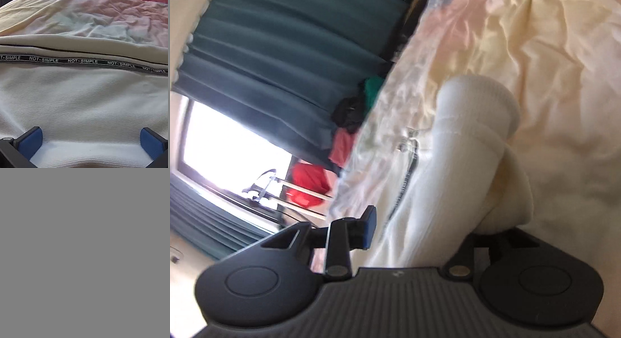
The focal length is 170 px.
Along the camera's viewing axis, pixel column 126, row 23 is 43 cm out.
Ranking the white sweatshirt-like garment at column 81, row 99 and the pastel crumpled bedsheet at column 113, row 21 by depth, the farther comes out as the pastel crumpled bedsheet.
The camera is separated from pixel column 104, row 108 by 17 cm.
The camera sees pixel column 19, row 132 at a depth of 14 cm.
